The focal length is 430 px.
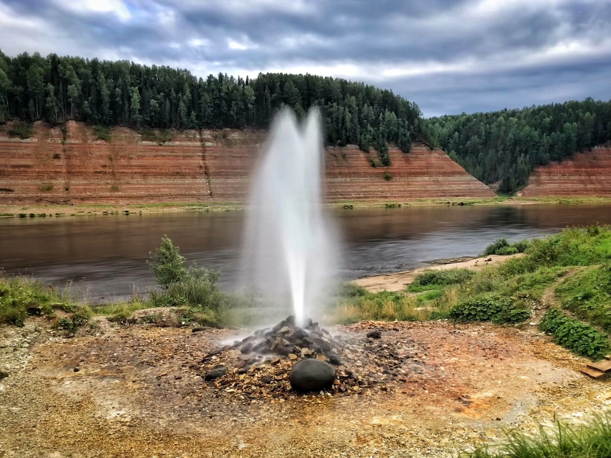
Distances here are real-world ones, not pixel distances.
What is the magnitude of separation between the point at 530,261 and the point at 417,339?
888 cm

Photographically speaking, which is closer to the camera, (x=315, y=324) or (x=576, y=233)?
(x=315, y=324)

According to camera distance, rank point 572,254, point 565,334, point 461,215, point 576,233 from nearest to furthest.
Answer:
point 565,334 < point 572,254 < point 576,233 < point 461,215

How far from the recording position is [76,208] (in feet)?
224

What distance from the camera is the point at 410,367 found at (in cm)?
942

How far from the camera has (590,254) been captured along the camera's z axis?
15.7 meters

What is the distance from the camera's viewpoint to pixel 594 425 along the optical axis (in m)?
5.76

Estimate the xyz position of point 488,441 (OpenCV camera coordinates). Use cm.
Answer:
(268, 311, 627)

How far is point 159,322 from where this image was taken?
44.0 feet

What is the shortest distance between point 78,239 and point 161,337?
1282 inches

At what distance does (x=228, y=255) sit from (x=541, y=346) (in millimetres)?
24788

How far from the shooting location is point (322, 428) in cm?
692

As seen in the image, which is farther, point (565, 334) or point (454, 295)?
point (454, 295)

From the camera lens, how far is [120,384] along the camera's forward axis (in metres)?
8.68

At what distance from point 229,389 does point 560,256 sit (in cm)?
1433

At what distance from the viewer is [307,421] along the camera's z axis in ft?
23.6

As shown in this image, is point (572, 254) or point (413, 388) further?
point (572, 254)

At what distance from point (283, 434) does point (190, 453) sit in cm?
141

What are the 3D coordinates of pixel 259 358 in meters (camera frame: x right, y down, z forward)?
(-1.03, 2.89, 9.54)

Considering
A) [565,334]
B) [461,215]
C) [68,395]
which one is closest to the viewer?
[68,395]

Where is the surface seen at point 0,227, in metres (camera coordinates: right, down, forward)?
(-34.24, -0.11, 48.21)

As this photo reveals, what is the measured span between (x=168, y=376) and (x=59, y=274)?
2038 cm

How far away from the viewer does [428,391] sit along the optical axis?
8.16 m
